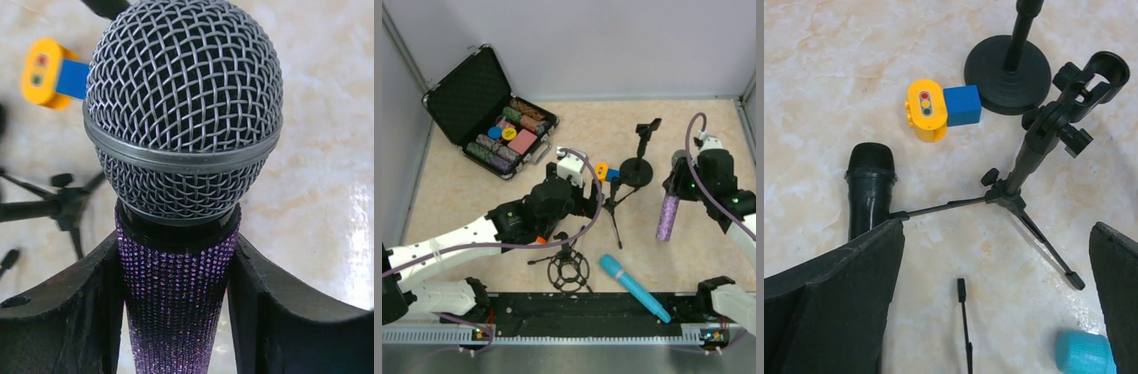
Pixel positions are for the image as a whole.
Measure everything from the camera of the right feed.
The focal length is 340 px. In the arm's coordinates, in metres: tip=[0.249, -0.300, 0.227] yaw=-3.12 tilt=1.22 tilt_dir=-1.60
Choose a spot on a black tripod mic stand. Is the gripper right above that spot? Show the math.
Black tripod mic stand: at (1031, 156)
Going straight down, the gripper lands at: (964, 276)
Gap right in the image: about 0.035 m
Gap up in the image: about 0.068 m
Image right, in the arm's axes = (cos(yaw), sin(yaw)) = (cos(-3.12), sin(-3.12)) = (-1.000, -0.022)
Image up, in the arm's axes = (-sin(yaw), cos(yaw)) = (0.022, -1.000)
Move = gap right * image right + gap up * image up = 0.035 * (-1.000, -0.022) + 0.068 * (0.022, -1.000) = (-0.034, -0.069) m
Goal = tip + move = (0.249, -0.300) + (-0.034, -0.069) = (0.215, -0.369) m
Distance to move = sqrt((-0.034)^2 + (-0.069)^2) = 0.077 m
Lined up (within 0.02 m)? 0.077 >= 0.02, so no
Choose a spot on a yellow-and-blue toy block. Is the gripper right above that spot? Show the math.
Yellow-and-blue toy block: at (941, 109)
Going straight down, the gripper lands at: (964, 276)
Gap right in the image: about -0.032 m
Gap up in the image: about 0.172 m
Image right, in the arm's axes = (cos(yaw), sin(yaw)) = (cos(-3.12), sin(-3.12)) = (-1.000, -0.022)
Image up, in the arm's axes = (-sin(yaw), cos(yaw)) = (0.022, -1.000)
Move = gap right * image right + gap up * image up = -0.032 * (-1.000, -0.022) + 0.172 * (0.022, -1.000) = (0.036, -0.171) m
Goal = tip + move = (0.249, -0.300) + (0.036, -0.171) = (0.285, -0.471) m
Distance to move = sqrt(0.036^2 + (-0.171)^2) = 0.175 m
Lined up (within 0.02 m)? 0.175 >= 0.02, so no
